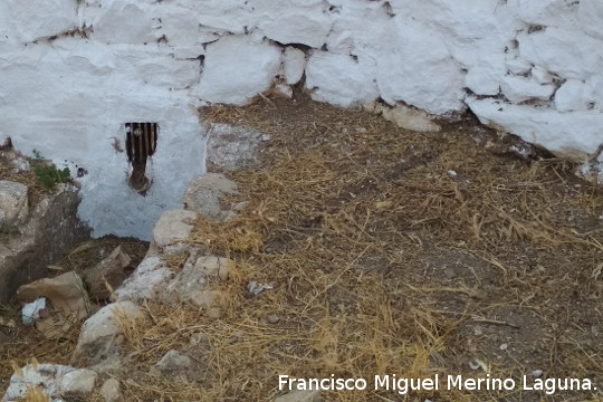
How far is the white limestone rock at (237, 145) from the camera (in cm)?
435.5
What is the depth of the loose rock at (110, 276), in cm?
434.8
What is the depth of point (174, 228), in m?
3.871
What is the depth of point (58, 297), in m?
4.102
